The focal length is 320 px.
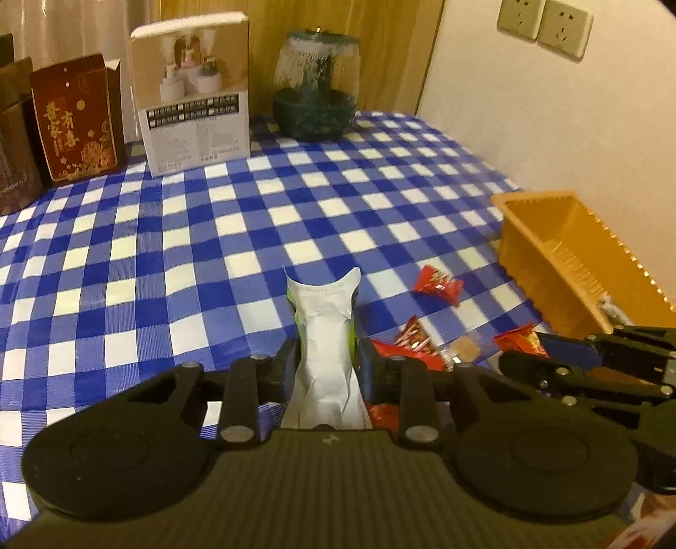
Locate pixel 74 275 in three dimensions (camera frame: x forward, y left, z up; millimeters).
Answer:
(217, 231, -8)

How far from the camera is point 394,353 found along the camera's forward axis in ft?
0.63

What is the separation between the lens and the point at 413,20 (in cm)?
44.3

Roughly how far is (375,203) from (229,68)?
0.741ft

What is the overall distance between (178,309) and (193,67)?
0.25 meters

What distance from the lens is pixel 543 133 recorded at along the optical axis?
1.234ft

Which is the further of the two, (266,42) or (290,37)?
(266,42)

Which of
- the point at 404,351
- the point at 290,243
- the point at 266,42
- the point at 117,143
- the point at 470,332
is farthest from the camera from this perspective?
the point at 266,42

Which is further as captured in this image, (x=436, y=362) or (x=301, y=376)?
(x=436, y=362)

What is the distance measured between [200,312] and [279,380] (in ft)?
0.48

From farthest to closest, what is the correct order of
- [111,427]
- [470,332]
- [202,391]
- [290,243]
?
[290,243] → [470,332] → [202,391] → [111,427]

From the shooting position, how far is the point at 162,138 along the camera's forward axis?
1.015 feet

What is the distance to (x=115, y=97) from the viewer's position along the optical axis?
0.28 metres

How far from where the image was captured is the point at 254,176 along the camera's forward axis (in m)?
0.35

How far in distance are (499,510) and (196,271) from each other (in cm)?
25.4

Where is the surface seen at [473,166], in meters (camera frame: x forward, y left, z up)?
(0.469, -0.242, 0.168)

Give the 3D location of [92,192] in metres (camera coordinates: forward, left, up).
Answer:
(0.301, 0.292, 0.092)

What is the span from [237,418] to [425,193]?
1.194 feet

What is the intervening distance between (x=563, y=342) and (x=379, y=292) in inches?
5.88

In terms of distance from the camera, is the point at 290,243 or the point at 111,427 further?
the point at 290,243

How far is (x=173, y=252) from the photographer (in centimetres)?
25.7

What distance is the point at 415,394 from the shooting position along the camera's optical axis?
0.08 m

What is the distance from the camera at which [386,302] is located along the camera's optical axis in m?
0.25
